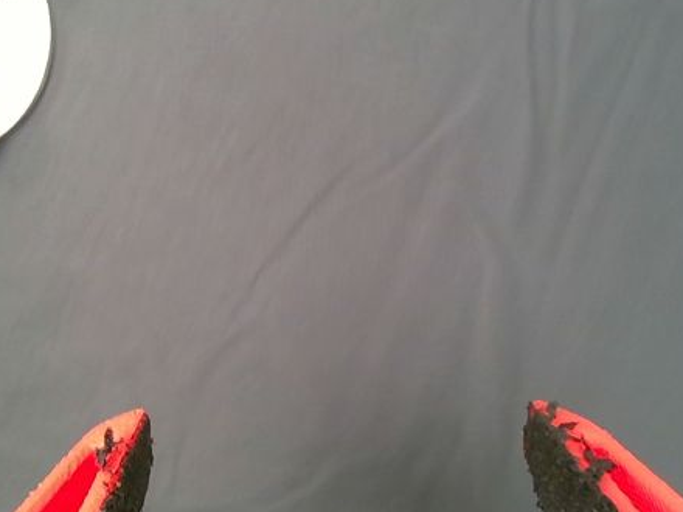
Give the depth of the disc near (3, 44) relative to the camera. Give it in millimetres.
~330 millimetres
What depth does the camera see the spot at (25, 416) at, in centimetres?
~33.2 centimetres
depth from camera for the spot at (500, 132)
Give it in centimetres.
~37.7 centimetres
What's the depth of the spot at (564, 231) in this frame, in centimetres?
~38.1 centimetres
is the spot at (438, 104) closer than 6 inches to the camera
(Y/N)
N
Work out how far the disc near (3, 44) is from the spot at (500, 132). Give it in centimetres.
~30.0 centimetres
